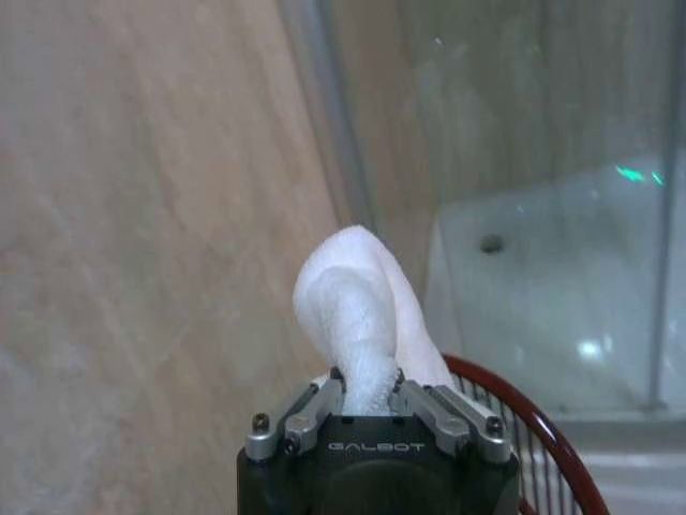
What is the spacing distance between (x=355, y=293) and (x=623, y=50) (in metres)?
0.369

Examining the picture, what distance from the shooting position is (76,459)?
0.561 feet

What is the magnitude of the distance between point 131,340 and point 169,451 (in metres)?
0.059

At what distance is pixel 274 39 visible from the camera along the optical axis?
36.1cm

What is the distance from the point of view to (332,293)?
19.7cm

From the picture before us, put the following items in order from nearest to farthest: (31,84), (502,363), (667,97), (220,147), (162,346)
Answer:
(31,84) < (162,346) < (220,147) < (667,97) < (502,363)

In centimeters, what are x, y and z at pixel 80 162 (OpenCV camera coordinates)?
(-14.2, -4.0, 18.3)

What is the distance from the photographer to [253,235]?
0.307 metres

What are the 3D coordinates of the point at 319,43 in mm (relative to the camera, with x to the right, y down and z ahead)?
(-34, -190, 401)

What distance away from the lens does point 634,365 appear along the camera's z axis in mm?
486

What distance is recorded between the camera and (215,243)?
0.873ft

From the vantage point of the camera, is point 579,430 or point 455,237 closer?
point 455,237

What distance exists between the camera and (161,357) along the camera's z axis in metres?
0.217

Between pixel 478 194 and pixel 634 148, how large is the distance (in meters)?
0.165

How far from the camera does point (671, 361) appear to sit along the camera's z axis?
47.2cm

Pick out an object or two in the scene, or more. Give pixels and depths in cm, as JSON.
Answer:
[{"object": "towel", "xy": [358, 311], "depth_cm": 18.5}]

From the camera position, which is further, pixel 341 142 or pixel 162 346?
pixel 341 142

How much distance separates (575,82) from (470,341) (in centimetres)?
29.5
